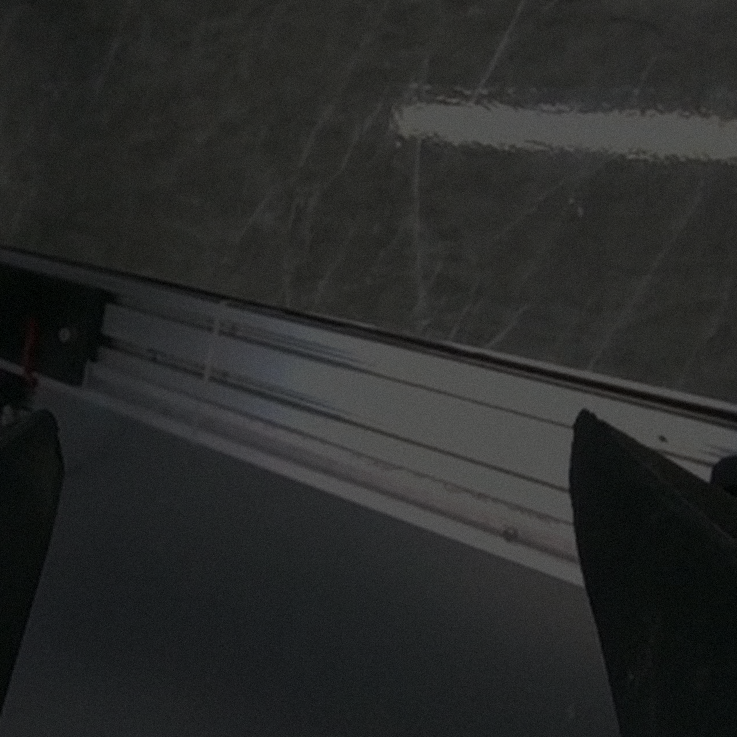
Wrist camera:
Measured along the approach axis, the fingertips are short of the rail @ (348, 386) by 21 centimeters.
